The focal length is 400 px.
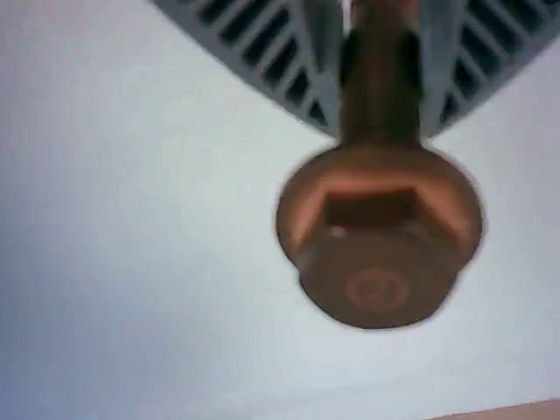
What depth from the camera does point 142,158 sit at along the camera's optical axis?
0.360 meters

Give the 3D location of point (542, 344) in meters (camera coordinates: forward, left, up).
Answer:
(0.286, -0.196, -0.100)

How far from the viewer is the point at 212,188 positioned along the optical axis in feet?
1.136

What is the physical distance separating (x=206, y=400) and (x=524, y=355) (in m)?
0.234

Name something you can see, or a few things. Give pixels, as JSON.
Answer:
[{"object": "copper bolt", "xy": [378, 236]}]

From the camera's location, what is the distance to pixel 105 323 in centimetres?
32.2

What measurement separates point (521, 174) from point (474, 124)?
0.054 meters

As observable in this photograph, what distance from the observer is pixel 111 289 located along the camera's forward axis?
1.082 ft

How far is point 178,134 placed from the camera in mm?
363

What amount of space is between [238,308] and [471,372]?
17.6 centimetres

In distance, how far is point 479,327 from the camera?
0.294m

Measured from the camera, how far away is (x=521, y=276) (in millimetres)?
301

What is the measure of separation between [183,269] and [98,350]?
90 millimetres

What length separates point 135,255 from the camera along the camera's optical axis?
336mm

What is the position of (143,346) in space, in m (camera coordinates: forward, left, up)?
(0.314, 0.099, -0.111)
